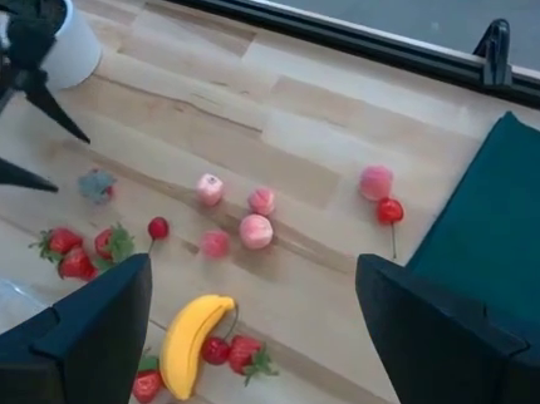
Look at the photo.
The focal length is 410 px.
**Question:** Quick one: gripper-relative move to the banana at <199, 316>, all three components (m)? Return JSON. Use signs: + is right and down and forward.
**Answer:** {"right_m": -0.037, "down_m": 0.170, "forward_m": 0.212}

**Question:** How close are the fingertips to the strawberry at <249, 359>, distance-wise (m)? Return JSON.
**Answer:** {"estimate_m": 0.265}

